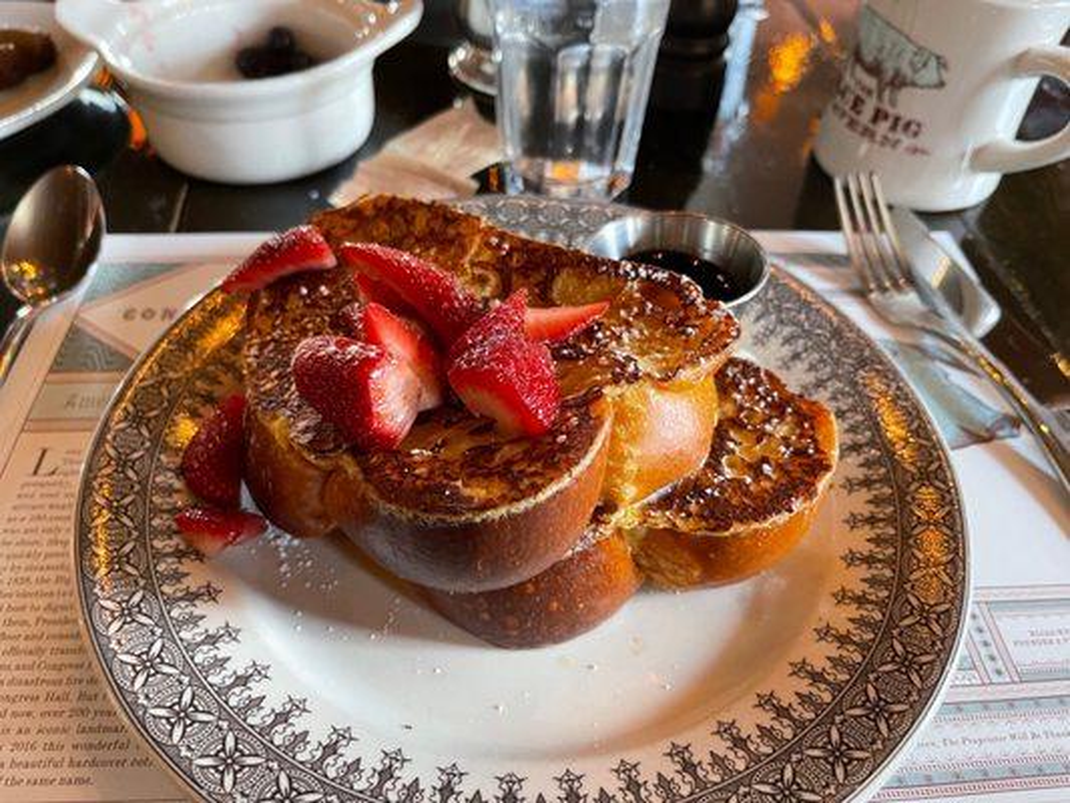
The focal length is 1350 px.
Operator: For the log: distance between the stack of french toast seen at column 504, row 420 and the small metal ramekin seen at column 687, row 241? (Unit: meters)
Robot: roughly 0.131 meters
Operator: How about the strawberry garnish seen at column 506, row 372, does it exceed 0.02 meters across? (Y/N)
Robot: Y
Operator: Estimate the actual length of the sliced strawberry seen at column 418, row 286. (Unit: meters)
Robot: roughly 0.041 meters
